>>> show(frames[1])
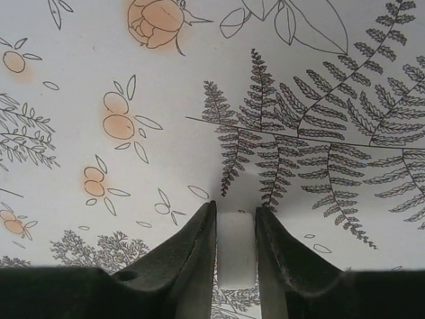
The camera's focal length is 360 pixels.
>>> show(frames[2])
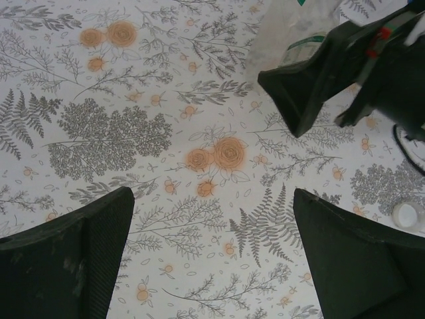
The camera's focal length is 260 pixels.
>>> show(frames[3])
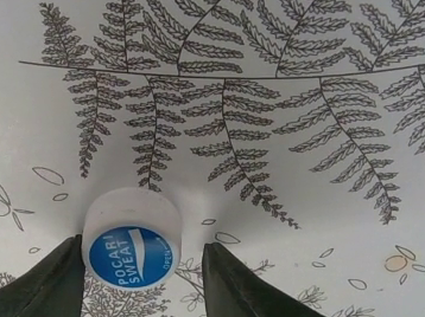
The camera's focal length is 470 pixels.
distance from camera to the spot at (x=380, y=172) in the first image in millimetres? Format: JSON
{"estimate_mm": 125}

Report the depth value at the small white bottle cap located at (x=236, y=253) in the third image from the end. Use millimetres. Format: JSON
{"estimate_mm": 143}

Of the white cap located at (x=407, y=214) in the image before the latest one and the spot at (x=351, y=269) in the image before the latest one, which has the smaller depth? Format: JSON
{"estimate": "spot at (x=351, y=269) in the image before the latest one"}

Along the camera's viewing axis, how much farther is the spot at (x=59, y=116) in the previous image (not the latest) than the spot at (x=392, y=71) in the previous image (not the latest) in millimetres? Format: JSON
{"estimate_mm": 149}

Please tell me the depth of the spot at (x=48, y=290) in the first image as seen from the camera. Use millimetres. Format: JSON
{"estimate_mm": 34}

